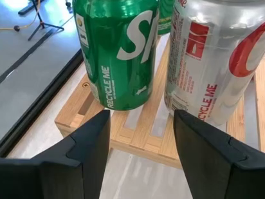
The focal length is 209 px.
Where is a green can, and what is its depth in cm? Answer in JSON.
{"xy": [116, 35], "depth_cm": 14.2}
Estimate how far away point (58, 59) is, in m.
1.956
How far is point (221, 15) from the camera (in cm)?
11.1
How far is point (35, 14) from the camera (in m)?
2.653
